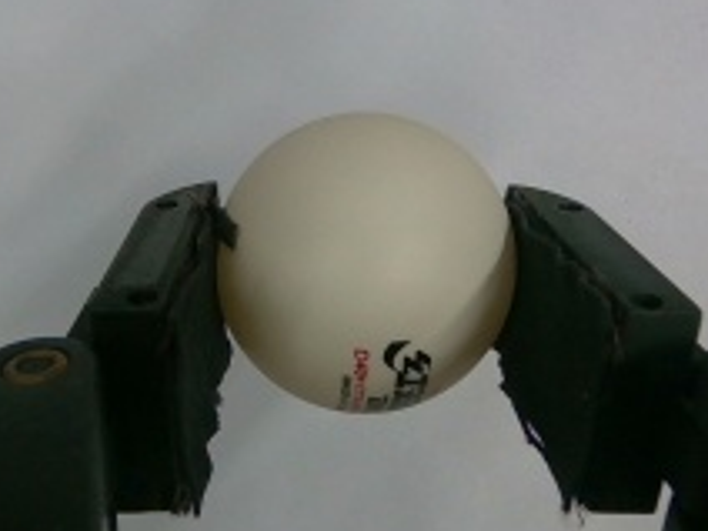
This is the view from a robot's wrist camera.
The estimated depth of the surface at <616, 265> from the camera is 3 inches.
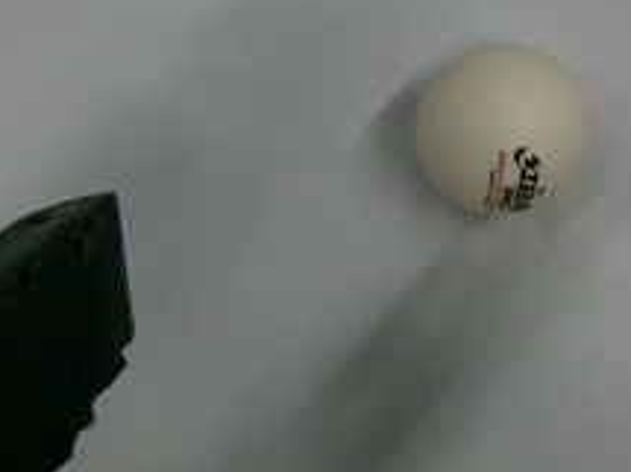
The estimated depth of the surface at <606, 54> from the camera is 6 inches.
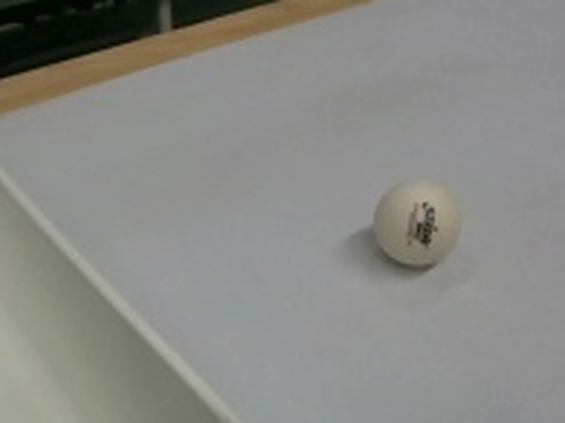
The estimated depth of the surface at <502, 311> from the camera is 11 inches.
